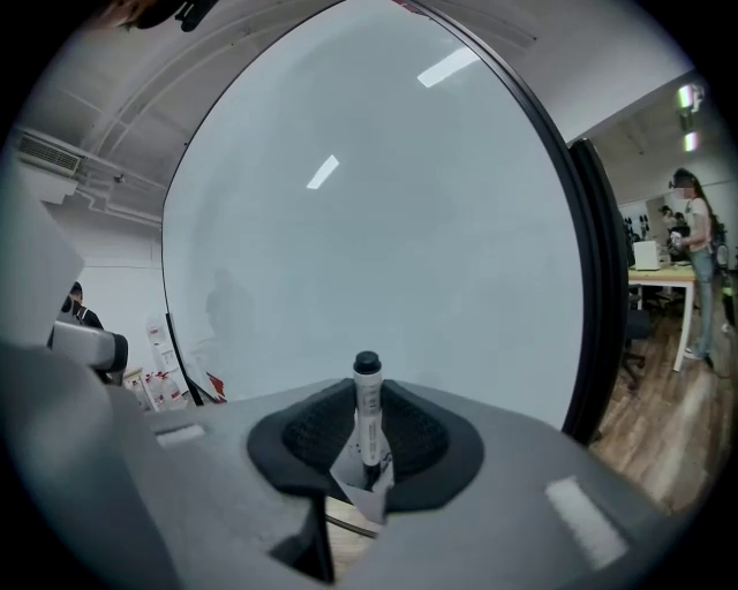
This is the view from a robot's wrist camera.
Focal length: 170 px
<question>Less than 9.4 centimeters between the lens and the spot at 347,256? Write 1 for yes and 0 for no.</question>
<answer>0</answer>
